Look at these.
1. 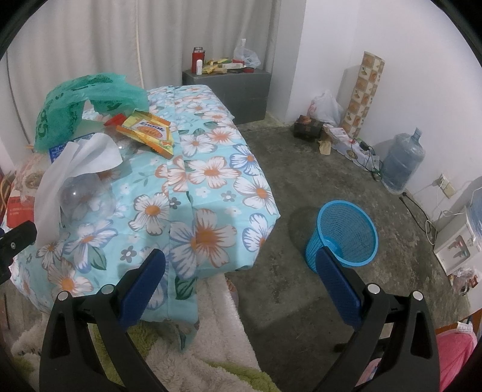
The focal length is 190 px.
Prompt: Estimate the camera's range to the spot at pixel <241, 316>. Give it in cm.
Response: Around 54.4 cm.

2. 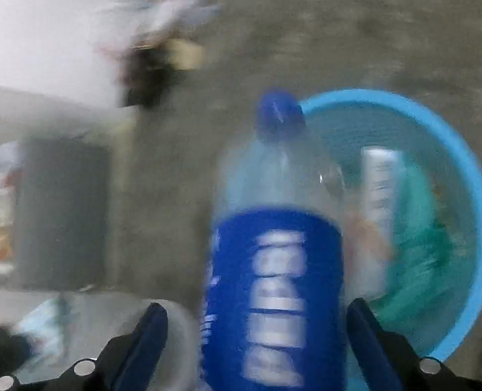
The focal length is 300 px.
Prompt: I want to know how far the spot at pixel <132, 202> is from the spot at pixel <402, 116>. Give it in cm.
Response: Around 93.0 cm.

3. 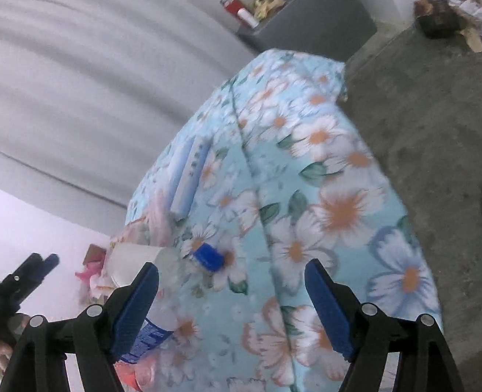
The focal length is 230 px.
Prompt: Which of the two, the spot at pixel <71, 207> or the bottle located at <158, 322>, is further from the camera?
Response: The spot at pixel <71, 207>.

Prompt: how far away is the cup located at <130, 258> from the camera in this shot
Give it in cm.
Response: Around 26.2 cm.

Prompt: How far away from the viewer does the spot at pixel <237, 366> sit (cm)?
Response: Around 15.6 cm.

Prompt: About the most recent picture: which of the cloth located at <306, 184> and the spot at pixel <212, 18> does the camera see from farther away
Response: The spot at pixel <212, 18>.

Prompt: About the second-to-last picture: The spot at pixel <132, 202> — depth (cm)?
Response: Around 98.7 cm.

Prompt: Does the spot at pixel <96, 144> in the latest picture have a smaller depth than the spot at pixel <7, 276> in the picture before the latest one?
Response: No.

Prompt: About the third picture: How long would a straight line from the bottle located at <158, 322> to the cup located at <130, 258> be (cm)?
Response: Around 9.6 cm.

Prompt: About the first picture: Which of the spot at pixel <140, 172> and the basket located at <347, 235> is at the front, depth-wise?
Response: The spot at pixel <140, 172>.

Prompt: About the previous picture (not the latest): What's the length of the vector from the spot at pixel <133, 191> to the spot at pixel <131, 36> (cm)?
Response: Around 58.1 cm.

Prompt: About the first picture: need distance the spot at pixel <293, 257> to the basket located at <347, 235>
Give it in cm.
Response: Around 24.0 cm.

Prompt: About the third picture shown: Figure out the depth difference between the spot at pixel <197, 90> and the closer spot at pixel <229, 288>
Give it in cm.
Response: Around 85.7 cm.

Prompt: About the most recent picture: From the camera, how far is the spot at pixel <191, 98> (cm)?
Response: Around 107.6 cm.

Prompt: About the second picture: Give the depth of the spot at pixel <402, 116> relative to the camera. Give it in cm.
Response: Around 19.6 cm.

